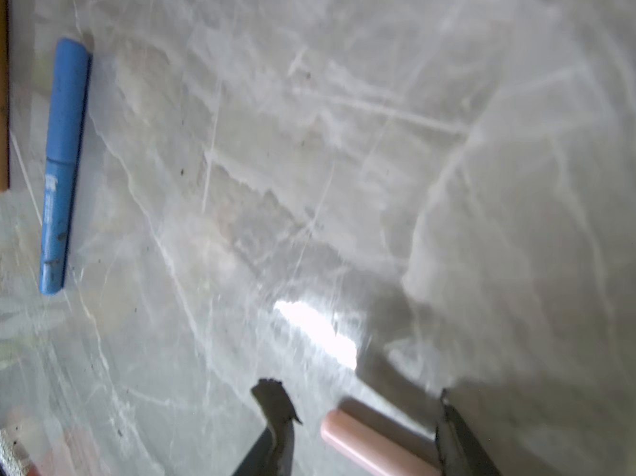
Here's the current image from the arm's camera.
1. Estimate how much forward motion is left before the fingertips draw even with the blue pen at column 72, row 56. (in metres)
0.122m.
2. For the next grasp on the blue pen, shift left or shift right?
Left.
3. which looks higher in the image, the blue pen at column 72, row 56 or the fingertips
The blue pen at column 72, row 56.
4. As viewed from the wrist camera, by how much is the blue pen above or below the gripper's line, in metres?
Up by 0.093m.
